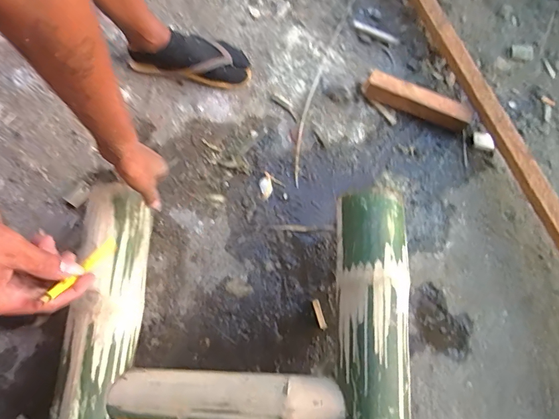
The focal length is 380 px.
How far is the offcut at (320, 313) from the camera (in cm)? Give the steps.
Endpoints: (313, 299), (323, 331)
Actual span: about 6.0 cm
Apparent span = sqrt((323 - 313)^2 + (331 - 299)^2) = 34 px
Depth = focal length * actual span / apparent span = 380 * 6.0 / 34 = 67.1 cm
